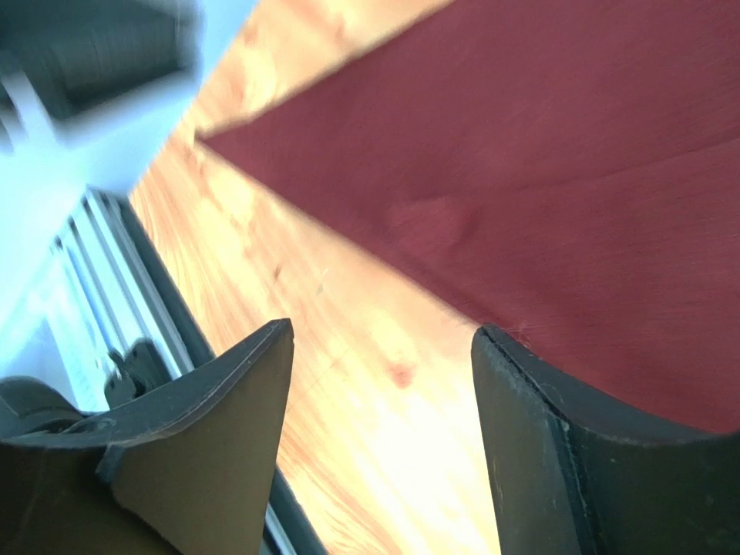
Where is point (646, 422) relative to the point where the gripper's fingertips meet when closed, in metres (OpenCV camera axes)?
(0.039, 0.005, -0.075)

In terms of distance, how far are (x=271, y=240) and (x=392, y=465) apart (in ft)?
0.628

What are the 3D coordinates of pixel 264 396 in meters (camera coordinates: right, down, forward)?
(-0.024, 0.028, 0.116)

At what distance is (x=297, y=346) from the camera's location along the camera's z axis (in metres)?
0.358

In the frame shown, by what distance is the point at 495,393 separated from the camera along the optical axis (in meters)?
0.114

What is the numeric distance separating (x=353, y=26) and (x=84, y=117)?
0.221 m

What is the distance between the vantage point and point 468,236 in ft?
0.982

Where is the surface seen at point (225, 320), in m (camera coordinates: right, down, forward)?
(-0.116, 0.035, 0.404)

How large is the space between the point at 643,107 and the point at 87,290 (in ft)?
1.697

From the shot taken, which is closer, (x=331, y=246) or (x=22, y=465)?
(x=22, y=465)

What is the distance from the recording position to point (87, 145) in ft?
1.697

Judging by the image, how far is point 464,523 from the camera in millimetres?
273

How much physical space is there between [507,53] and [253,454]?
288 mm

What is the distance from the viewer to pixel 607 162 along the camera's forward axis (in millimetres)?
263

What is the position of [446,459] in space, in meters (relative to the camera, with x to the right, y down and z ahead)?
(0.045, 0.105, 0.285)

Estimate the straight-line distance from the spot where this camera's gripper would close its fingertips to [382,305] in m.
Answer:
0.176

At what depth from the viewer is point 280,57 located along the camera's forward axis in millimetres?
423

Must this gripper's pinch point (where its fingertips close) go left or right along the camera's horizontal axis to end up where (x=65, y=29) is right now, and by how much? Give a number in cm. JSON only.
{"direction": "left", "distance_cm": 11.0}

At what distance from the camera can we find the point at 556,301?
264 millimetres

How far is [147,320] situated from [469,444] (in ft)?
1.040

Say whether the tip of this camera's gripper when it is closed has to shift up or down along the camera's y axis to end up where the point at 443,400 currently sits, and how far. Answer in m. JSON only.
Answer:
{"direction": "down", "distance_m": 0.056}

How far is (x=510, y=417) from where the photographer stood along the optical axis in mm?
100

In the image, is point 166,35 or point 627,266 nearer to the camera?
point 166,35

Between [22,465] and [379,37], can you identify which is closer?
[22,465]

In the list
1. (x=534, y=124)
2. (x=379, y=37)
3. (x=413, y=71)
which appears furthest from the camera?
(x=379, y=37)

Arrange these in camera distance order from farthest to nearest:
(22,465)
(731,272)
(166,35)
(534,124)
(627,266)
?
(534,124)
(627,266)
(731,272)
(166,35)
(22,465)

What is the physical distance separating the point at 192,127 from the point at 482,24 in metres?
0.288
